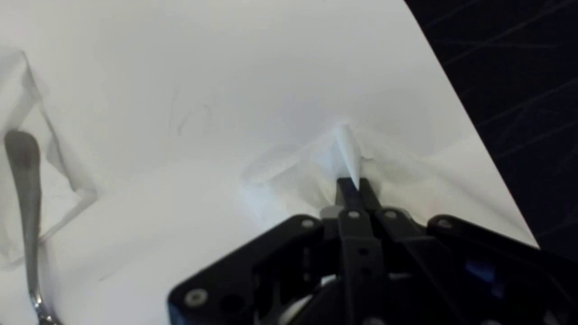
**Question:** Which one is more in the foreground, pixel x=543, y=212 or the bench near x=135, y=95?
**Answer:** The bench near x=135, y=95

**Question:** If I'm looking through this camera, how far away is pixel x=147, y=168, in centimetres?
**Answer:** 18.7 centimetres

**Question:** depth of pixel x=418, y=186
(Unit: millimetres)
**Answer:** 177 millimetres

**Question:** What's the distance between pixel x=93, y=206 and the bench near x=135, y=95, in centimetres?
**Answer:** 7.0 centimetres

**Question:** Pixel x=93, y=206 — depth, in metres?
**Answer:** 0.193 metres

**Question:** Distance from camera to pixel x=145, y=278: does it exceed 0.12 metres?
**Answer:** Yes

